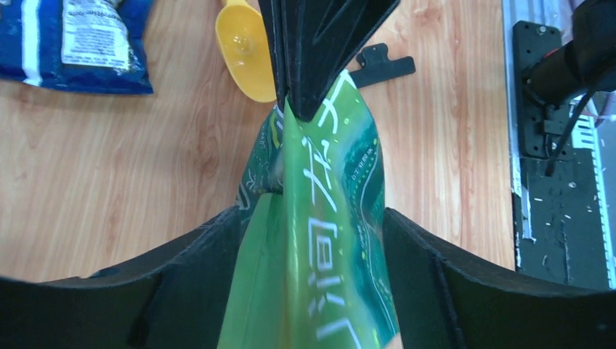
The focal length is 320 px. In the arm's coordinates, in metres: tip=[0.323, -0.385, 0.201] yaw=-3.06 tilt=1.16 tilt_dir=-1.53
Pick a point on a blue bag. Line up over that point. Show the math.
Blue bag: pixel (71, 43)
Going straight down, the gripper lands at: (310, 214)
Gap right in the picture ≈ -0.213 m
Gap up in the picture ≈ 0.169 m
Picture right, in the arm's axes = (cos(yaw), sin(yaw)) = (cos(-3.06), sin(-3.06)) = (-0.997, -0.082)
Picture up, in the arm's axes = (-sin(yaw), cos(yaw)) = (0.082, -0.997)
Move = gap right · picture right + gap up · picture up = -0.213 · (-0.997, -0.082) + 0.169 · (0.082, -0.997) = (0.226, -0.151) m
New position = tip + move = (0.323, -0.385) + (0.226, -0.151) = (0.549, -0.536) m
Distance to move = √(0.226² + (-0.151)²) = 0.272 m
Lined up already (within 0.02 m)? 0.272 ≥ 0.02, so no
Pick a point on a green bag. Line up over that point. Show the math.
Green bag: pixel (326, 181)
Going straight down, the gripper lands at: (310, 214)
Gap right in the picture ≈ 0.010 m
Gap up in the picture ≈ 0.020 m
Picture right, in the arm's axes = (cos(yaw), sin(yaw)) = (cos(-3.06), sin(-3.06)) = (-0.997, -0.082)
Picture up, in the arm's axes = (-sin(yaw), cos(yaw)) = (0.082, -0.997)
Move = gap right · picture right + gap up · picture up = 0.010 · (-0.997, -0.082) + 0.020 · (0.082, -0.997) = (-0.008, -0.021) m
New position = tip + move = (0.323, -0.385) + (-0.008, -0.021) = (0.315, -0.406) m
Distance to move = √((-0.008)² + (-0.021)²) = 0.022 m
Lined up already (within 0.02 m)? 0.022 ≥ 0.02, so no
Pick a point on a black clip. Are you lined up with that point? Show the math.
Black clip: pixel (379, 69)
Going straight down, the gripper lands at: (310, 214)
Gap right in the picture ≈ 0.101 m
Gap up in the picture ≈ 0.208 m
Picture right, in the arm's axes = (cos(yaw), sin(yaw)) = (cos(-3.06), sin(-3.06)) = (-0.997, -0.082)
Picture up, in the arm's axes = (-sin(yaw), cos(yaw)) = (0.082, -0.997)
Move = gap right · picture right + gap up · picture up = 0.101 · (-0.997, -0.082) + 0.208 · (0.082, -0.997) = (-0.084, -0.216) m
New position = tip + move = (0.323, -0.385) + (-0.084, -0.216) = (0.239, -0.601) m
Distance to move = √((-0.084)² + (-0.216)²) = 0.232 m
Lined up (within 0.02 m)? 0.232 ≥ 0.02, so no
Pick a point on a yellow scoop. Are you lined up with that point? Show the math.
Yellow scoop: pixel (240, 28)
Going straight down, the gripper lands at: (310, 214)
Gap right in the picture ≈ -0.066 m
Gap up in the picture ≈ 0.227 m
Picture right, in the arm's axes = (cos(yaw), sin(yaw)) = (cos(-3.06), sin(-3.06)) = (-0.997, -0.082)
Picture up, in the arm's axes = (-sin(yaw), cos(yaw)) = (0.082, -0.997)
Move = gap right · picture right + gap up · picture up = -0.066 · (-0.997, -0.082) + 0.227 · (0.082, -0.997) = (0.084, -0.221) m
New position = tip + move = (0.323, -0.385) + (0.084, -0.221) = (0.407, -0.606) m
Distance to move = √(0.084² + (-0.221)²) = 0.236 m
Lined up (within 0.02 m)? 0.236 ≥ 0.02, so no
